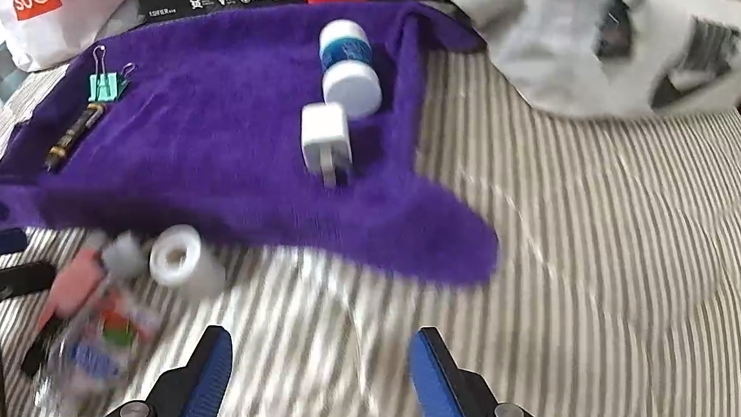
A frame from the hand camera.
Find the true width of the white charger plug. (in millimeters)
=> 26 mm.
How long is the white charger plug at its longest point? (in millimeters)
=> 49 mm.
Which is the closer of the two, the white tape roll at (182,264) or the white charger plug?
=> The white tape roll.
